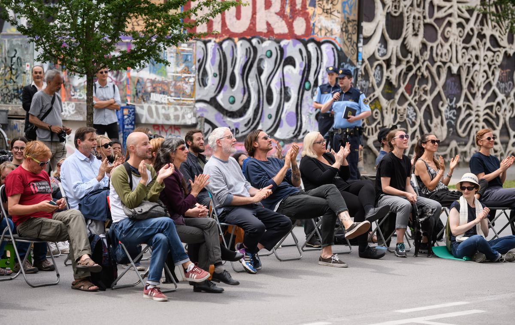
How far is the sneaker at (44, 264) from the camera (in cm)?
1731.2
